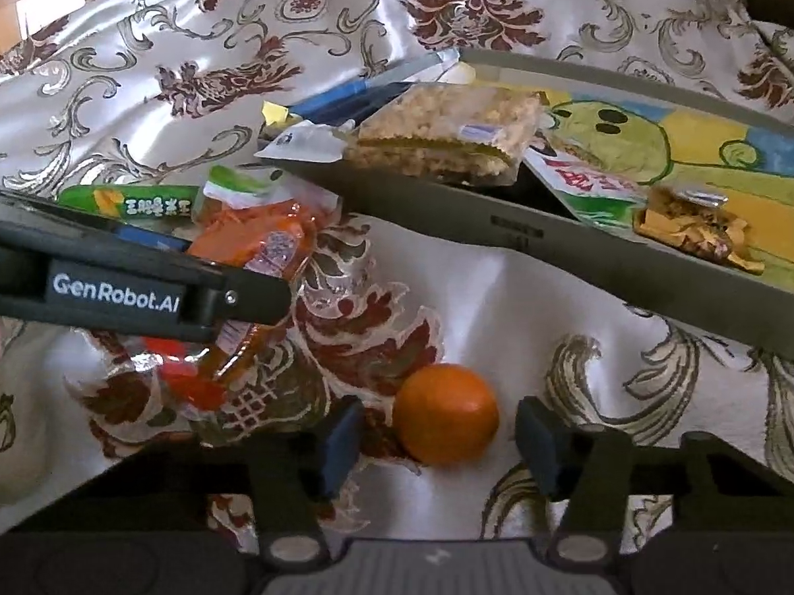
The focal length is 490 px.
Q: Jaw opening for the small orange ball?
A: Roughly 0.034 metres.
